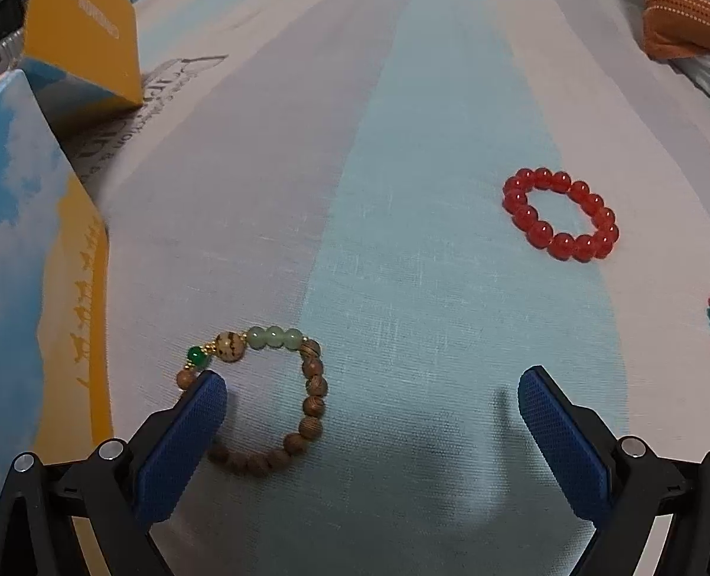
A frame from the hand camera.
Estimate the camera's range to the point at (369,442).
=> 5 inches
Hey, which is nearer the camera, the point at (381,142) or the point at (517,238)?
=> the point at (517,238)
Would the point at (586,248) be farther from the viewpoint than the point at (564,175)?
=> no
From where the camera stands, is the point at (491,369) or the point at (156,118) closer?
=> the point at (491,369)
